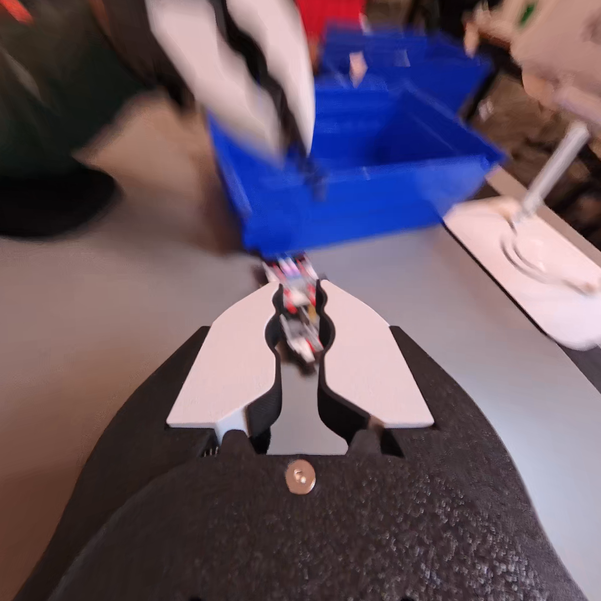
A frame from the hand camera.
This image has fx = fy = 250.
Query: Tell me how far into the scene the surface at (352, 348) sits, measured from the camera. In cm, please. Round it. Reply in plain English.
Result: It's roughly 9 cm from the lens.
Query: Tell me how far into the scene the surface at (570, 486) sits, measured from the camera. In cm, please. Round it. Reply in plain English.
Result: It's roughly 20 cm from the lens.
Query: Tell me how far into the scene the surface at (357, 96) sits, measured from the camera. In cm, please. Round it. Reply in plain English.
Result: It's roughly 37 cm from the lens.
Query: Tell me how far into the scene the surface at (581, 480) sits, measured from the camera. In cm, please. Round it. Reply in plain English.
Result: It's roughly 20 cm from the lens.
